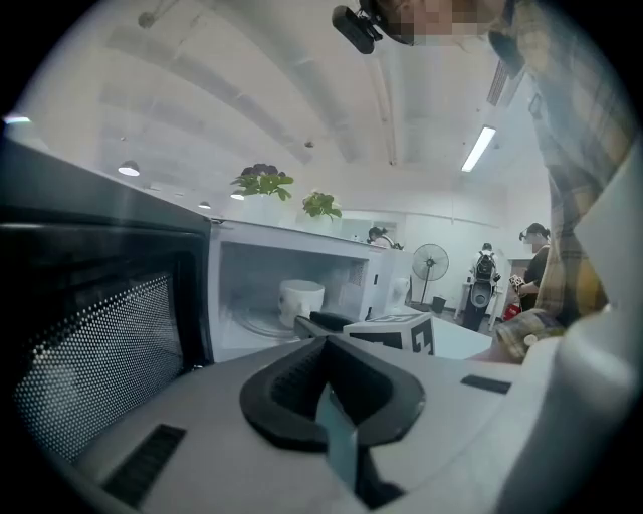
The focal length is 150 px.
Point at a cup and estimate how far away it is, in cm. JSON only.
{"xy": [301, 299], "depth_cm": 29.5}
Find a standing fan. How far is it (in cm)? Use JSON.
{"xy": [430, 269], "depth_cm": 299.1}
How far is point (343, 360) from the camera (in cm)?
7.9
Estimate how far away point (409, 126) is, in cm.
214.6
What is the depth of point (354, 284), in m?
0.356
